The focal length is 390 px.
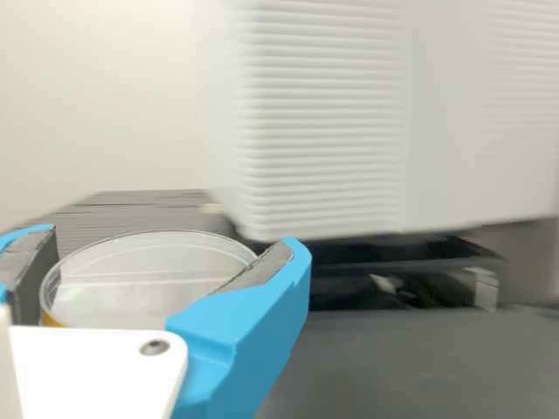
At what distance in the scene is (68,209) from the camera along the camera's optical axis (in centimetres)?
69.7

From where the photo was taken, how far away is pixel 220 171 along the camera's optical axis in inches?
18.38

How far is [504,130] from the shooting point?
335mm

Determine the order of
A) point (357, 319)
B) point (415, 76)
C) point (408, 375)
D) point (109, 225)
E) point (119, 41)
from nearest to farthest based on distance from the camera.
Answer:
point (408, 375) → point (357, 319) → point (415, 76) → point (109, 225) → point (119, 41)

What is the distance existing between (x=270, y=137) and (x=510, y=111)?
8.09 inches

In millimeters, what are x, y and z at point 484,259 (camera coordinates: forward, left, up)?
(394, -204, -51)

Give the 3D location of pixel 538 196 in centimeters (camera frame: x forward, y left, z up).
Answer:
(36.0, -23.6, 1.1)

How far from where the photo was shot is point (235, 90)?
1.037ft

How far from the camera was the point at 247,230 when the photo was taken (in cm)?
33.5

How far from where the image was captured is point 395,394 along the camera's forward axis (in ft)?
0.648

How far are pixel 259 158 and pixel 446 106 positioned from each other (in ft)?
0.517

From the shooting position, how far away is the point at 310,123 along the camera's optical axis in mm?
300

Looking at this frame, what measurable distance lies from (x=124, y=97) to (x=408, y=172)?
82.4cm

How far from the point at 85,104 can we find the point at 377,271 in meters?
0.857

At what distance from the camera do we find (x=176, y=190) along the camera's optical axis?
931 millimetres

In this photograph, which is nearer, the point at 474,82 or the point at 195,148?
the point at 474,82

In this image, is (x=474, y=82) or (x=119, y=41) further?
(x=119, y=41)

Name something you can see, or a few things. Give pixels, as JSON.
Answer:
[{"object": "lid", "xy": [144, 271]}]
